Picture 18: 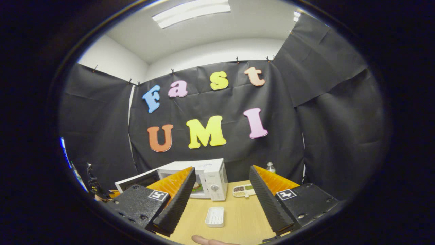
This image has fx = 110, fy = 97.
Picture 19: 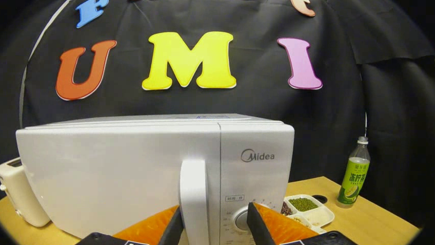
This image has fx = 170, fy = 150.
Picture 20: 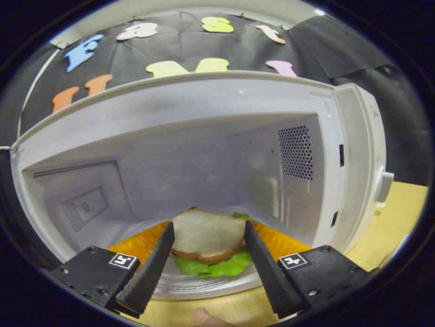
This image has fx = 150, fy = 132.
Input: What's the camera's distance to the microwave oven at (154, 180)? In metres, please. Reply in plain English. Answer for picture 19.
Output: It's roughly 0.126 meters from the lens.
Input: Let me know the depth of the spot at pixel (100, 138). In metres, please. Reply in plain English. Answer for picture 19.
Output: Its depth is about 0.119 meters.
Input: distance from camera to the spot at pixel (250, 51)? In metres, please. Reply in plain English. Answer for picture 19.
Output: It's roughly 0.587 meters from the lens.
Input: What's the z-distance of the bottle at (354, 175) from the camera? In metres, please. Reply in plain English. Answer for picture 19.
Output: Roughly 0.247 meters from the viewpoint.
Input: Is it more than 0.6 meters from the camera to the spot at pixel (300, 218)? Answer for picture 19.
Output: nope
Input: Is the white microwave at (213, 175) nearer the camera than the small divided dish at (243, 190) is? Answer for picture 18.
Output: yep
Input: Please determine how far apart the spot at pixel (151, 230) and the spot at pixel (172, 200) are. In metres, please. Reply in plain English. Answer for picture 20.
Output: Around 0.260 meters, point to point.
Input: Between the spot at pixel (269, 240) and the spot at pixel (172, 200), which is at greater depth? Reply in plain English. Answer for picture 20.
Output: It would be the spot at pixel (172, 200).
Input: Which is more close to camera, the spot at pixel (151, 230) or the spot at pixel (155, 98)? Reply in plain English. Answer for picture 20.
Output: The nearer one is the spot at pixel (155, 98).
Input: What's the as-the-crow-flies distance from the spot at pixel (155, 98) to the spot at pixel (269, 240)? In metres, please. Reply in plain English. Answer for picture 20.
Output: Around 0.142 meters.
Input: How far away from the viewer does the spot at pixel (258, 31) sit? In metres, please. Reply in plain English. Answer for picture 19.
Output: The camera is 0.597 meters from the spot at pixel (258, 31).
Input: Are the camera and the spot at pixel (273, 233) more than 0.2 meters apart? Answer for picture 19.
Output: nope
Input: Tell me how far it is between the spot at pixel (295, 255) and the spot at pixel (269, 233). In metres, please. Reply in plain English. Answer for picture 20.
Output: About 0.049 meters apart.
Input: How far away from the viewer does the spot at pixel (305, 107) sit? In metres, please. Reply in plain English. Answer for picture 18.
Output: That's 0.708 meters.
